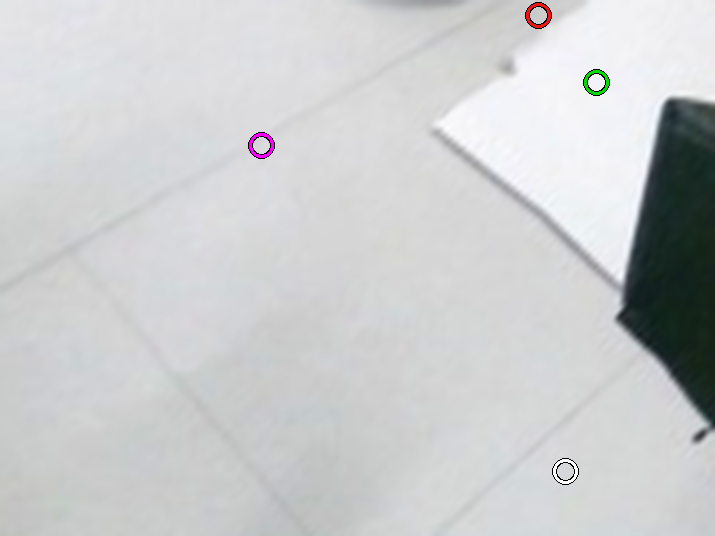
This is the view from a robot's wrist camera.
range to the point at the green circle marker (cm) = 25.8
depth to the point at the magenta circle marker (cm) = 22.6
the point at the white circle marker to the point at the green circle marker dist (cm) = 11.0
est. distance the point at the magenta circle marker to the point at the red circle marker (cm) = 9.3
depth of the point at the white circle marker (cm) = 19.4
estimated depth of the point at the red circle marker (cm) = 27.0
